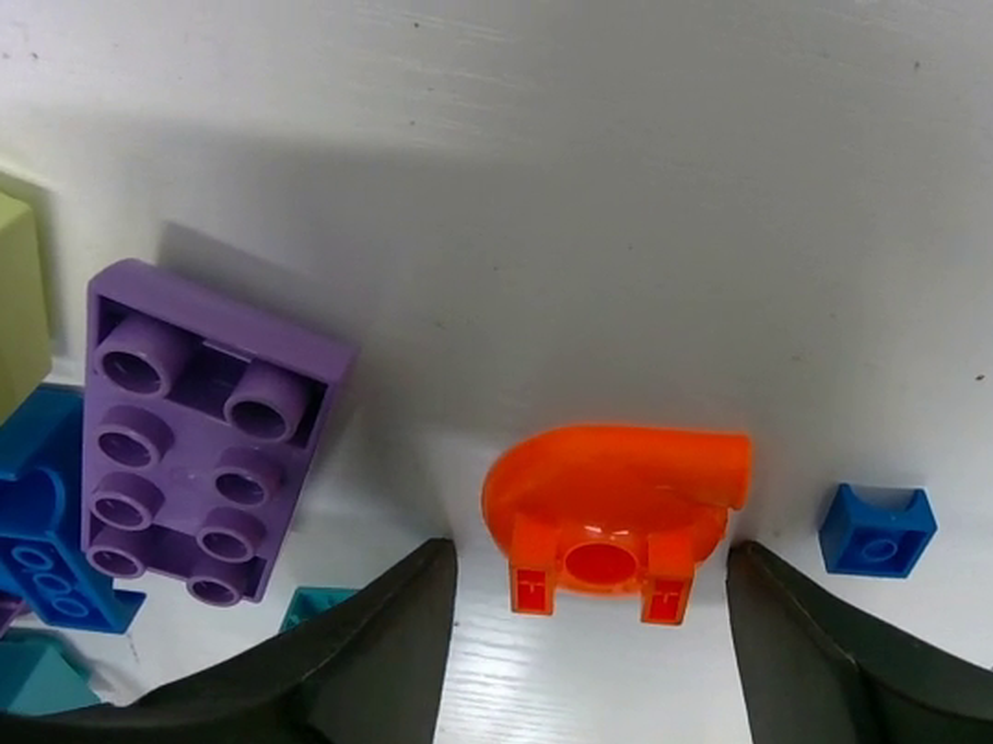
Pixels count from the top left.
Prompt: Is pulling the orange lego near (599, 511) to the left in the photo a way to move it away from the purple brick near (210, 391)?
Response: no

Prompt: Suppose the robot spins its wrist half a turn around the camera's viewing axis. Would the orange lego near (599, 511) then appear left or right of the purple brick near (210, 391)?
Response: left

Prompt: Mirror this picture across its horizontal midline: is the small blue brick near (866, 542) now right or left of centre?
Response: right

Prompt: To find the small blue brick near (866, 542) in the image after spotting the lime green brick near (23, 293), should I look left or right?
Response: right

